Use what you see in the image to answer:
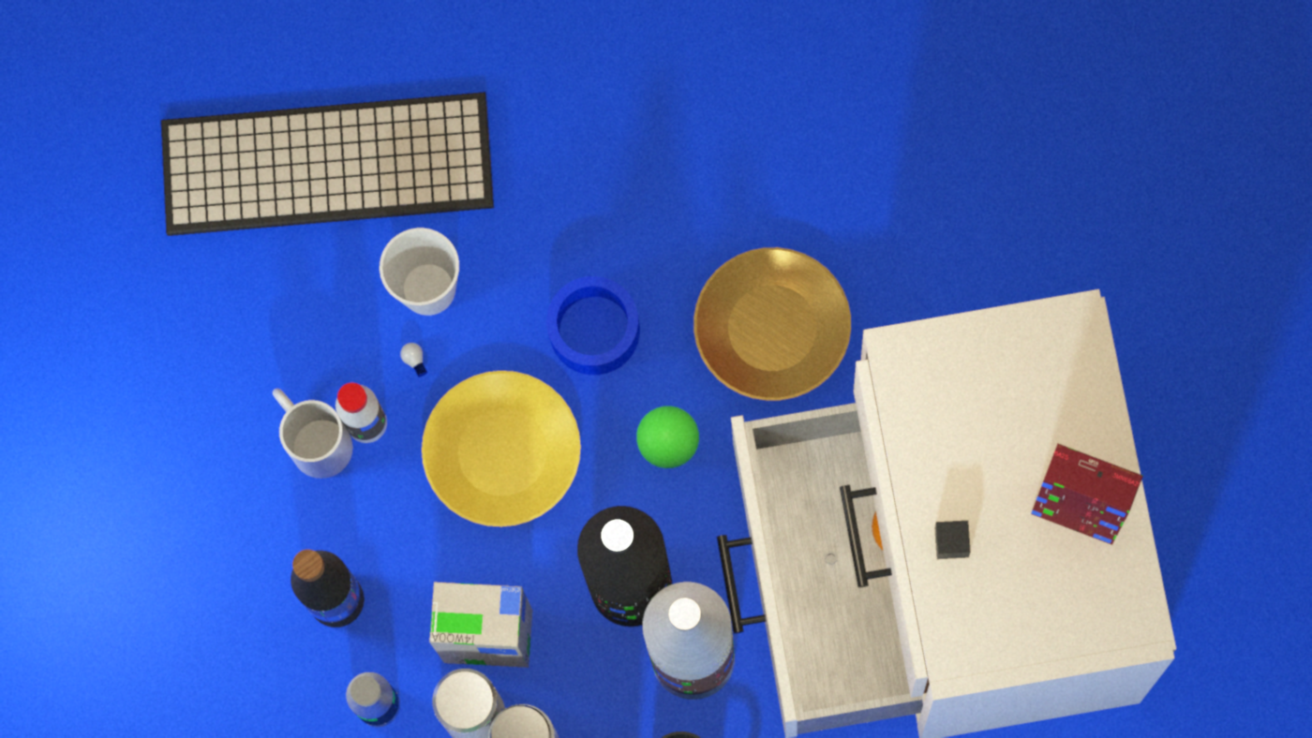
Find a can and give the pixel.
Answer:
(467, 703)

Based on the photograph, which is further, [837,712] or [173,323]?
[173,323]

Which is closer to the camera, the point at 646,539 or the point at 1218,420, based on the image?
the point at 646,539

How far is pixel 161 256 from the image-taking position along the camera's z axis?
3.815m

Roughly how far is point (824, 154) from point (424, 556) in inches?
24.28

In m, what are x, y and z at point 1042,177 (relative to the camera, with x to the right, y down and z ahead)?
(0.420, -0.208, 3.798)

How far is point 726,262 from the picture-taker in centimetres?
376.5

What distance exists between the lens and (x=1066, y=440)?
3388 mm

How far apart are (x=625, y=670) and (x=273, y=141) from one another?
69.8cm

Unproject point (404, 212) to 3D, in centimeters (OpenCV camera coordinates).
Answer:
(-27.4, -17.1, 380.2)

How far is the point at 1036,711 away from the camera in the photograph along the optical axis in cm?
357.9

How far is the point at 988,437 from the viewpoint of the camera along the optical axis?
11.125ft

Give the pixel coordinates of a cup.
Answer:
(421,270)

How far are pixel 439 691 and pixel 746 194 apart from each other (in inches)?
25.68

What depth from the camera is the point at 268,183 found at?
12.513 ft

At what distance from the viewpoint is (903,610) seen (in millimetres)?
3376

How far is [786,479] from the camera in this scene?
3715mm

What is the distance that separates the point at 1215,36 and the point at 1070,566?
0.753 meters
